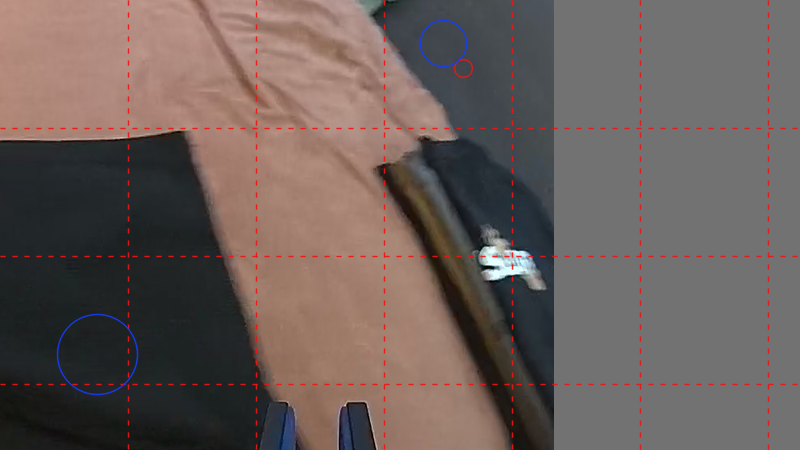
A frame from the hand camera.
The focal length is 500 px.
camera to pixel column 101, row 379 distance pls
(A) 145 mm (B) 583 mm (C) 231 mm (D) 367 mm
C
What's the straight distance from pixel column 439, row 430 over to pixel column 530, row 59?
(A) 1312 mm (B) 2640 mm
A
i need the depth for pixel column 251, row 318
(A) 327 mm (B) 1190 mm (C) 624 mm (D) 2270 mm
A
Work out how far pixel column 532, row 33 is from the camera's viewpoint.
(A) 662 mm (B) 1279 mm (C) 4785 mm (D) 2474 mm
B
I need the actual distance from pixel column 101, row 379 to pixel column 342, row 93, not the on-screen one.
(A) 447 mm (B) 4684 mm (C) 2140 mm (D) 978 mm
A
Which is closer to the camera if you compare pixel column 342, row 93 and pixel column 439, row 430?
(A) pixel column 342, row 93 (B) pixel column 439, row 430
B
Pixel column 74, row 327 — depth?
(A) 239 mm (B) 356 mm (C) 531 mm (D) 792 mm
A
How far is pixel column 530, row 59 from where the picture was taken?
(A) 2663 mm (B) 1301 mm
B
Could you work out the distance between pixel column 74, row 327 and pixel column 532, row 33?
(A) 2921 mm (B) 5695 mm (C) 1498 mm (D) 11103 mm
C
